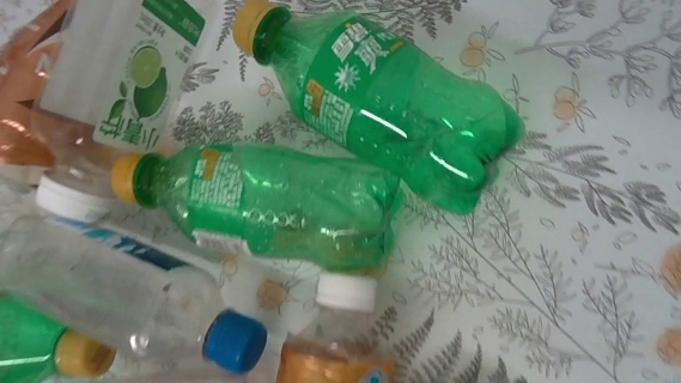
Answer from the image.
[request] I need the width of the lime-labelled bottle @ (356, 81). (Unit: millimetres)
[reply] 57
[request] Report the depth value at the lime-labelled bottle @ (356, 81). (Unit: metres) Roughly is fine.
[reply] 0.21
